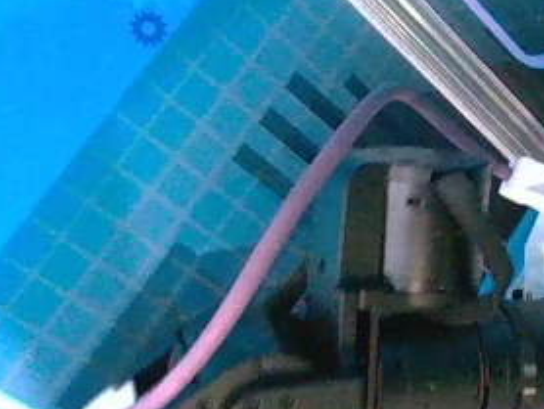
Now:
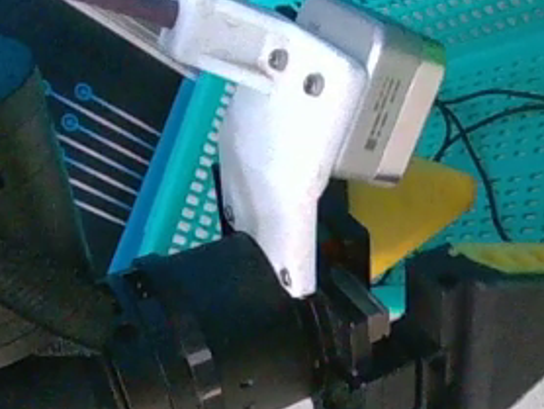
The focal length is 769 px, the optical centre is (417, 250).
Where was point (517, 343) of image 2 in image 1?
moved
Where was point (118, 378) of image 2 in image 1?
moved
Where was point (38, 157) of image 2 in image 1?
moved
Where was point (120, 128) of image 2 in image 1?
hidden
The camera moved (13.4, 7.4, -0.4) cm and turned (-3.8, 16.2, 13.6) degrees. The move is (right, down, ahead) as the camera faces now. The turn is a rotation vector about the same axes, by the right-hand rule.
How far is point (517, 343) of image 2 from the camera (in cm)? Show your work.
Same point in image 1: it moved, so can't triangulate
Depth ≈ 22.9 cm
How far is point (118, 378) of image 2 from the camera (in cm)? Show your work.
Same point in image 1: it moved, so can't triangulate
Depth ≈ 19.4 cm
